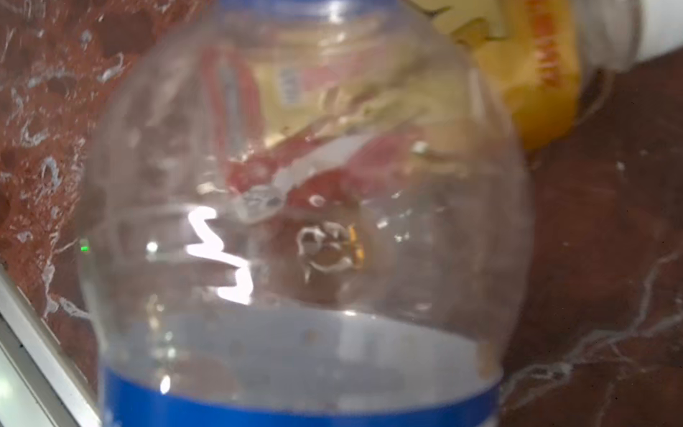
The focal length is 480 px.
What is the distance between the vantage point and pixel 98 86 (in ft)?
0.71

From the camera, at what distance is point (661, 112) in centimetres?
16.5

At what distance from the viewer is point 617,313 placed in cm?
15.5

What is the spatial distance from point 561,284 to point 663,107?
0.193 ft

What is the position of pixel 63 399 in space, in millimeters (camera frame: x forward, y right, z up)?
(186, -118, -73)

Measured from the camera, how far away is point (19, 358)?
196 millimetres

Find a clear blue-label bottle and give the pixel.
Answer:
(299,338)

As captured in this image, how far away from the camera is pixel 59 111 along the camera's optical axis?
218mm

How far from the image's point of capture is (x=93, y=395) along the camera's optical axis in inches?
7.26

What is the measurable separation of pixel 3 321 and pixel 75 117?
9.5 centimetres

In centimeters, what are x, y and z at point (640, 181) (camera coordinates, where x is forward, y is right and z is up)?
(16.1, 8.8, 0.8)

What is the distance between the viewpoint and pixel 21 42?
233 mm

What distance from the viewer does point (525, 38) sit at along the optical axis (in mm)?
125
